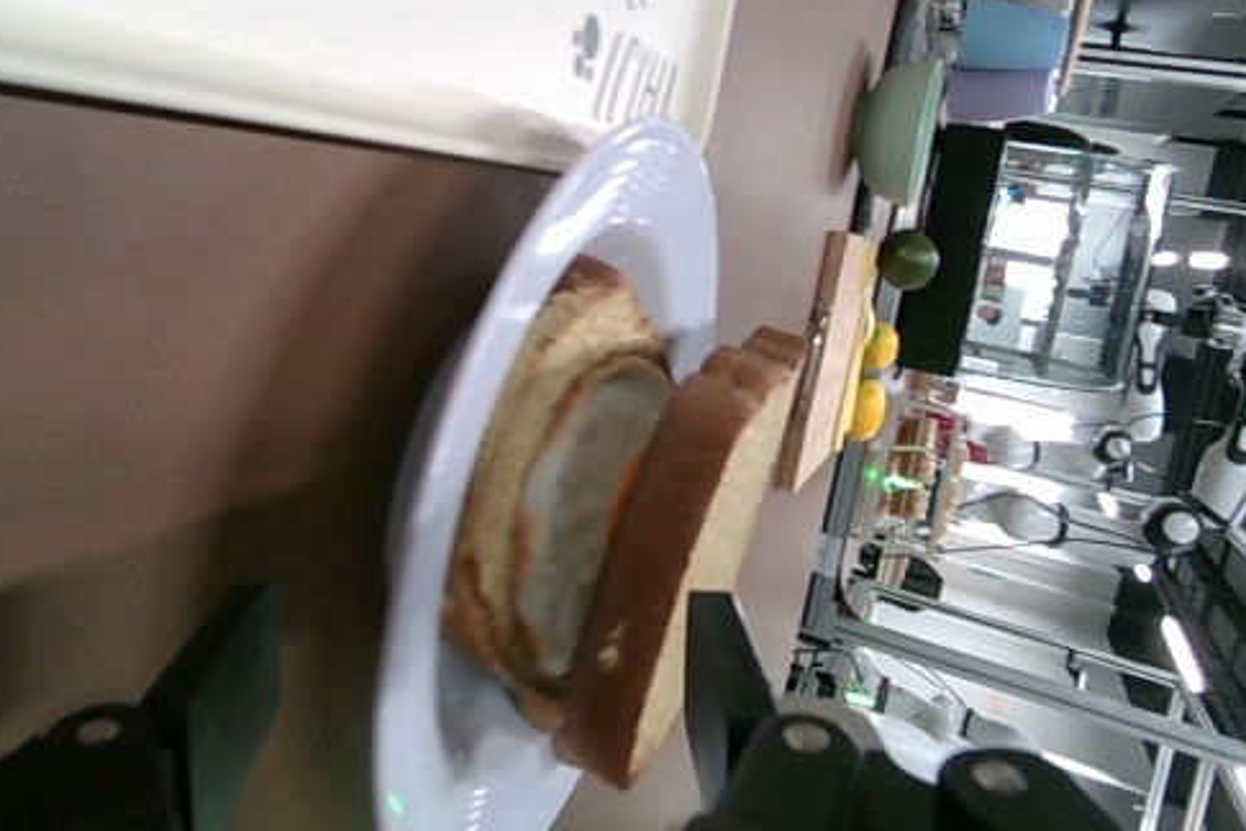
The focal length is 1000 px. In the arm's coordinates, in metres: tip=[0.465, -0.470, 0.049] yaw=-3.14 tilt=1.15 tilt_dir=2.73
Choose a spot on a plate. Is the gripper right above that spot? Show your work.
Plate: pixel (470, 788)
Spot straight below the gripper: (221, 566)
Offset right in the image ≈ 0.042 m
Offset up in the image ≈ -0.100 m
Image right, in the arm's axes = (cos(yaw), sin(yaw)) = (cos(-3.14), sin(-3.14)) = (-1.000, -0.002)
Image up, in the arm's axes = (-sin(yaw), cos(yaw)) = (0.002, -1.000)
Move = offset right × image right + offset up × image up = 0.042 × (-1.000, -0.002) + (-0.100) × (0.002, -1.000) = (-0.042, 0.100) m
Target = tip + move = (0.465, -0.470) + (-0.042, 0.100) = (0.423, -0.370) m
Distance to move = √((-0.042)² + 0.100²) = 0.108 m
Lined up (within 0.02 m)? 0.108 ≥ 0.02, so no
